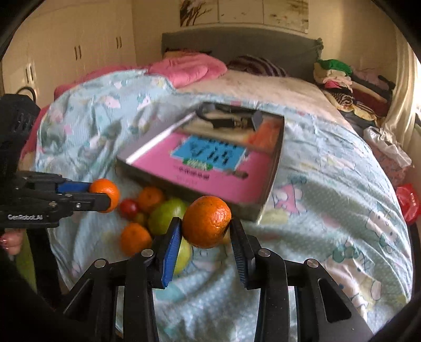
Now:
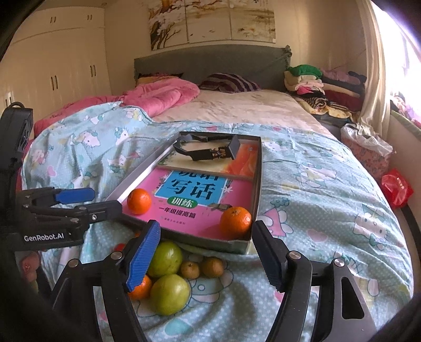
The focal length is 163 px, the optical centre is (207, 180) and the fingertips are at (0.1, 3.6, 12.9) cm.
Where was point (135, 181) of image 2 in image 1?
[152, 141]
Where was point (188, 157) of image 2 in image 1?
[209, 124]
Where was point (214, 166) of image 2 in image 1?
[234, 135]
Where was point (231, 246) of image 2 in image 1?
[241, 210]
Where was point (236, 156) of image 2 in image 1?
[258, 129]
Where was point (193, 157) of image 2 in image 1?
[214, 124]
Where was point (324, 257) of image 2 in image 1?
[336, 242]
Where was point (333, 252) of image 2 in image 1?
[344, 240]
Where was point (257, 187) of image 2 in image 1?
[276, 161]
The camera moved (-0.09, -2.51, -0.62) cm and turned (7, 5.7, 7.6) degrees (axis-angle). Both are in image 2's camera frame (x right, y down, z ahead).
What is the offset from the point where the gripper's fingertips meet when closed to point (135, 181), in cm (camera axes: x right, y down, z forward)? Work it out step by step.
Same point in image 1: (152, 141)
Lens distortion: too large to triangulate
Depth by eye ≈ 29.6 cm
Right of the camera ≈ -14.1 cm
Down from the camera ≈ 0.2 cm
From the fingertips = (right, down, depth) − fingertips = (-14.1, 0.2, 29.6) − (0.1, 3.6, 12.9) = (-14.2, -3.4, 16.7) cm
Between the fingers? no
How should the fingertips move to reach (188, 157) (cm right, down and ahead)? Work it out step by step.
Same point in image 1: (209, 124)
Lens distortion: too large to triangulate
Depth by eye ≈ 35.8 cm
Right of the camera = (x − centre x) × depth / focal length = (188 − 207) × 35.8 / 163 = -4.2 cm
Down from the camera = (y − centre y) × depth / focal length = (157 − 180) × 35.8 / 163 = -5.1 cm
From the fingertips = (right, down, depth) − fingertips = (-4.2, -5.1, 35.8) − (0.1, 3.6, 12.9) = (-4.3, -8.7, 22.9) cm
Between the fingers? no
